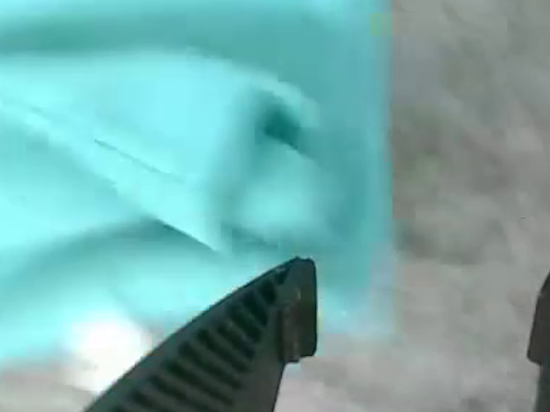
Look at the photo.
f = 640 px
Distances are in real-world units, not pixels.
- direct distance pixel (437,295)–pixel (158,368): 8.7 centimeters.
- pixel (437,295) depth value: 16.4 centimeters.
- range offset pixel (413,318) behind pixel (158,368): 6.6 centimeters.
